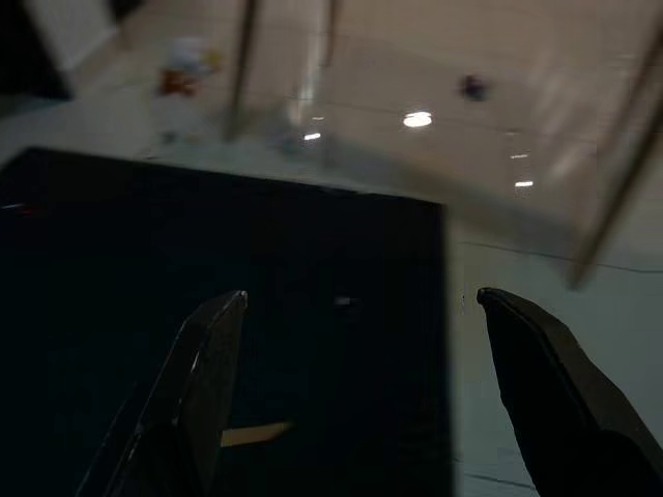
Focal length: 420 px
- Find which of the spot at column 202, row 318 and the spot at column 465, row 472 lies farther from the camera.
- the spot at column 465, row 472
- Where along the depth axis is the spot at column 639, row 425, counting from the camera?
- about 65 mm
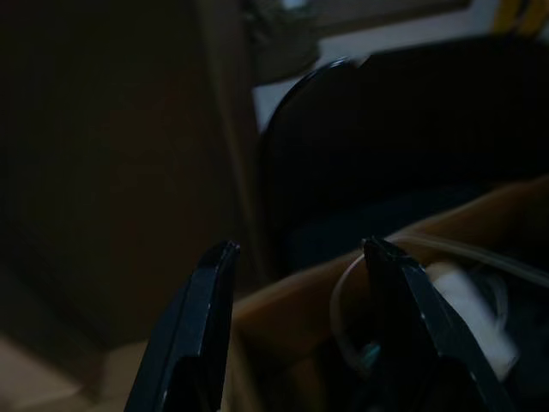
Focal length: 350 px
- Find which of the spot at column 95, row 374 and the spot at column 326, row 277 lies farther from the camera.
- the spot at column 95, row 374
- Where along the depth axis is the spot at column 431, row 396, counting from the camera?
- about 68 mm
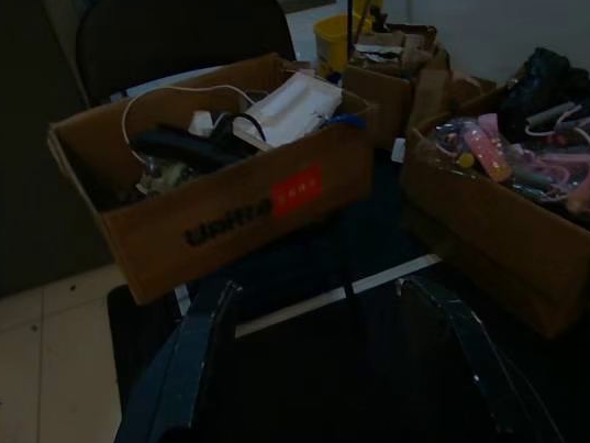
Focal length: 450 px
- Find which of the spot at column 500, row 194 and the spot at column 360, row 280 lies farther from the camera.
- the spot at column 360, row 280
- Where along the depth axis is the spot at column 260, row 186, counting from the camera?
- about 667 mm
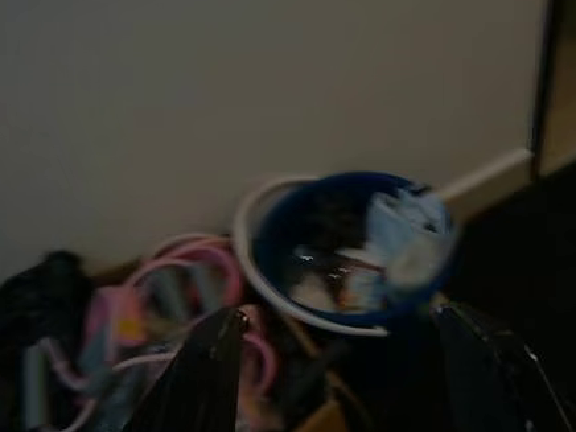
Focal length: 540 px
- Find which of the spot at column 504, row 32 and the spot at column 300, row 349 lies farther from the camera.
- the spot at column 504, row 32
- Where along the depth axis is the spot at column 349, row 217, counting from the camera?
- about 849 mm
